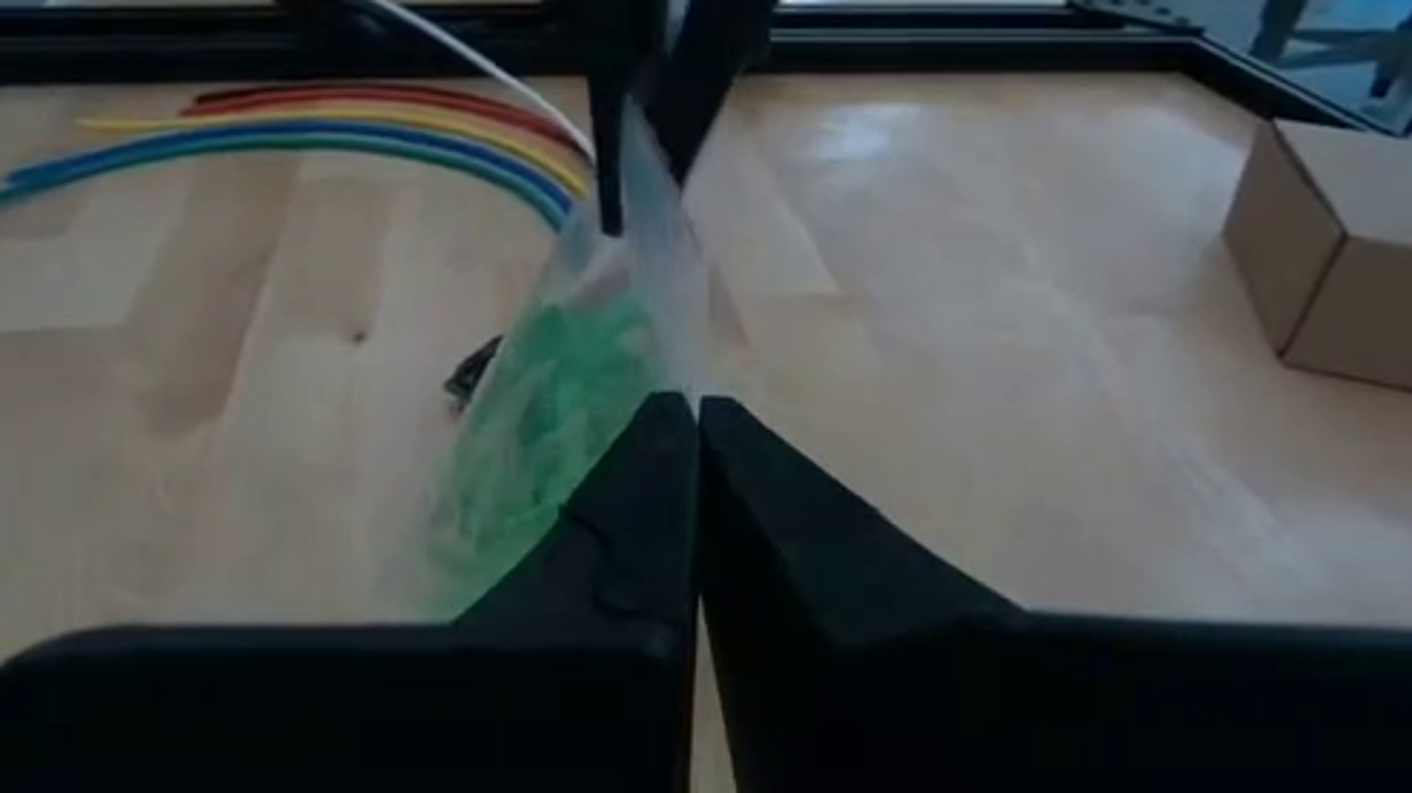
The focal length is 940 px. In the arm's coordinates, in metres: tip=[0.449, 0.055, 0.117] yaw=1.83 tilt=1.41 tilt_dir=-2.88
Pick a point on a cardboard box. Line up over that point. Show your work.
Cardboard box: at (1367, 210)
Spot straight below the gripper: below the picture
Offset right in the picture ≈ 0.246 m
Offset up in the picture ≈ 0.194 m
Picture right, in the arm's axes = (cos(yaw), sin(yaw)) = (cos(1.83), sin(1.83)) = (-0.256, 0.967)
Picture up, in the arm's axes = (-sin(yaw), cos(yaw)) = (-0.967, -0.256)
Move = offset right × picture right + offset up × picture up = 0.246 × (-0.256, 0.967) + 0.194 × (-0.967, -0.256) = (-0.251, 0.188) m
Goal = tip + move = (0.449, 0.055) + (-0.251, 0.188) = (0.198, 0.243) m
Distance to move = √((-0.251)² + 0.188²) = 0.314 m
Lined up to begin with (within 0.02 m)? 0.314 ≥ 0.02, so no
